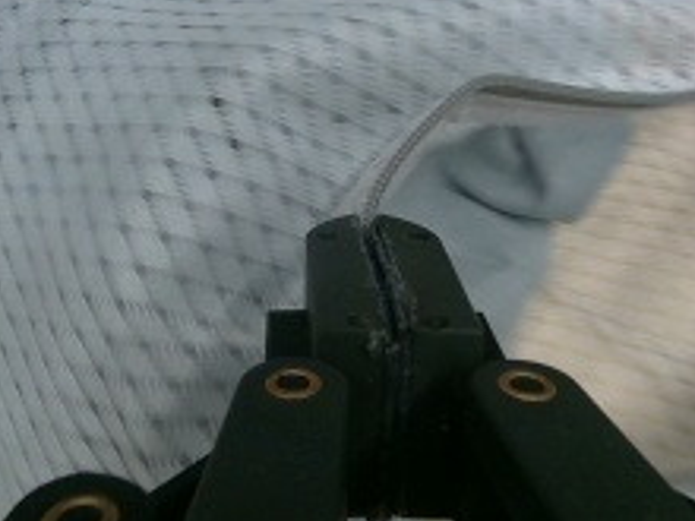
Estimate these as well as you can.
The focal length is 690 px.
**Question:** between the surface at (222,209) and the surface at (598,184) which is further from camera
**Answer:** the surface at (598,184)

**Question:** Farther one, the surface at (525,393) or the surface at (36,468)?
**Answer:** the surface at (36,468)

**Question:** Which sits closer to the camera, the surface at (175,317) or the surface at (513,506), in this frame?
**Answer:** the surface at (513,506)

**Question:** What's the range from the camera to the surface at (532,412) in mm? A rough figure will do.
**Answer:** 69 millimetres

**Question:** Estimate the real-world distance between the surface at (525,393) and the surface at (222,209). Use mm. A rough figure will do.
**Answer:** 73 millimetres

